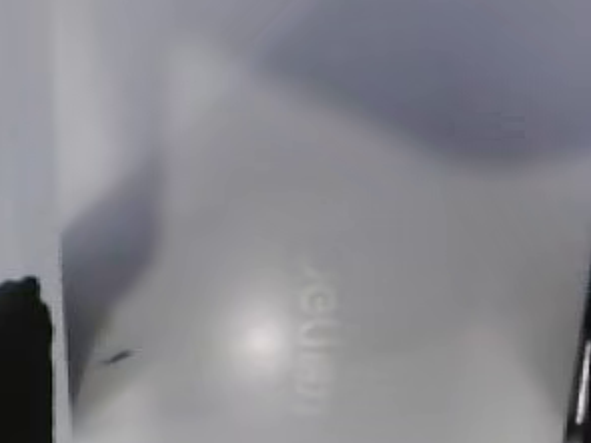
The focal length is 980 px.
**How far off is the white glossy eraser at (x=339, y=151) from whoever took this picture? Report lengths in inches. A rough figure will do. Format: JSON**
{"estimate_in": 4}

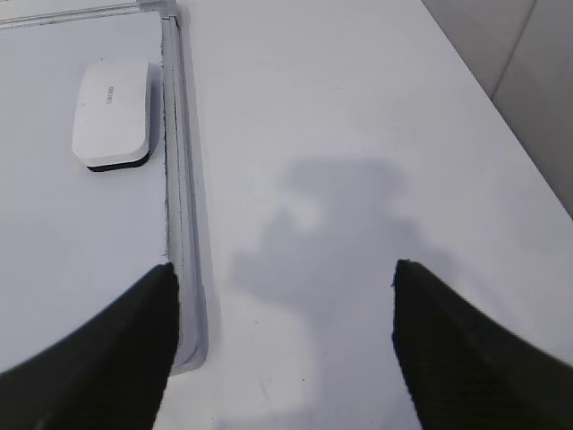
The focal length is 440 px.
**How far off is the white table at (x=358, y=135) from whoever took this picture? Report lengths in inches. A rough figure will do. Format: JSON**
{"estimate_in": 17}

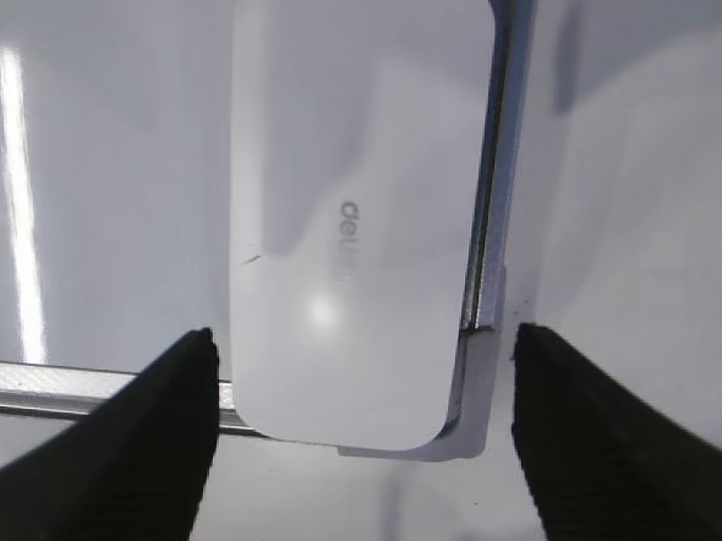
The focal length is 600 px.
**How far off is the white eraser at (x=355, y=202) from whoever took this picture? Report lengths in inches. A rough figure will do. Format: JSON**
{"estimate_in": 6}

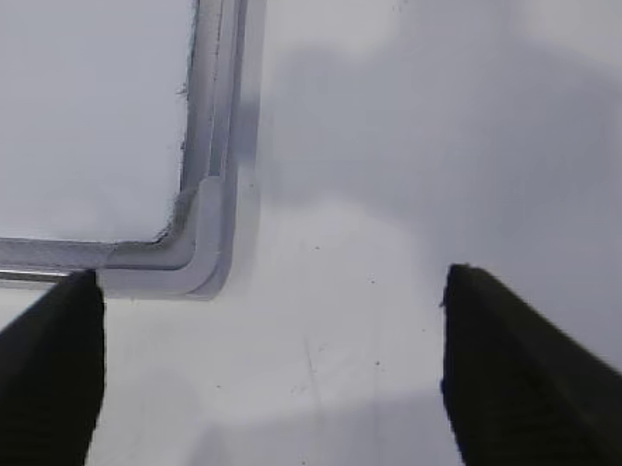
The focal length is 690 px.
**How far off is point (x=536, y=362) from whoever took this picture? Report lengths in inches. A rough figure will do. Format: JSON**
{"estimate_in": 4}

